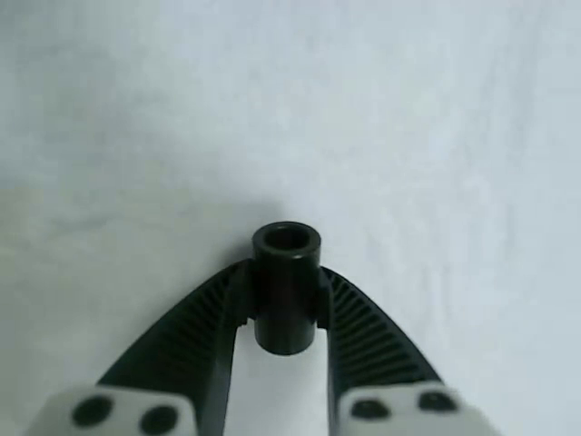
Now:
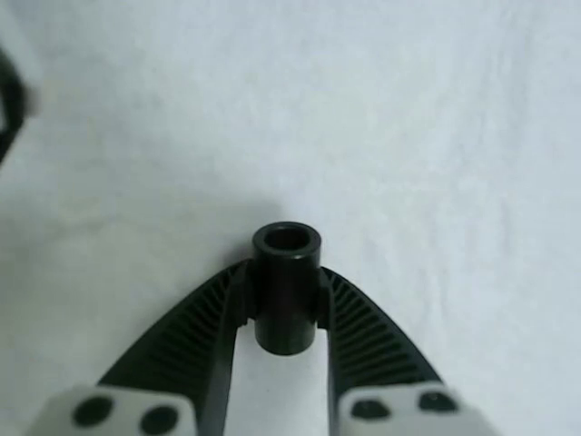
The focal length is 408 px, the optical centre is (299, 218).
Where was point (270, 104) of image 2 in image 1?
[272, 102]
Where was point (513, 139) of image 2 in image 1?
[515, 139]
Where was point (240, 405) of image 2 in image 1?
[240, 404]
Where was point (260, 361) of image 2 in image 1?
[259, 360]
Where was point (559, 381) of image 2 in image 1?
[559, 381]
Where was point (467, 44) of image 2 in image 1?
[470, 43]
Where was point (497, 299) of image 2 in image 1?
[497, 299]
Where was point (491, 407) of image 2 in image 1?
[491, 407]
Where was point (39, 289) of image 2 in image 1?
[38, 286]
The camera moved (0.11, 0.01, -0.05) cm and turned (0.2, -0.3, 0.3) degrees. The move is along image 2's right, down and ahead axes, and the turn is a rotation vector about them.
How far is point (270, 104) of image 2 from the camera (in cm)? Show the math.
Match in image 1: (272, 102)
Lens distortion: small
Without the rotation = (272, 102) rotated by (-0.2, 0.3, -0.3) degrees = (274, 104)
Disparity in x = 274 - 270 = 4 px, too small to triangulate
Depth ≈ 12.1 cm
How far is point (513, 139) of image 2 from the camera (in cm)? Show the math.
Match in image 1: (515, 139)
Lens distortion: small
Without the rotation = (515, 139) rotated by (-0.2, 0.3, -0.3) degrees = (517, 139)
Disparity in x = 517 - 513 = 4 px, too small to triangulate
Depth ≈ 12.4 cm
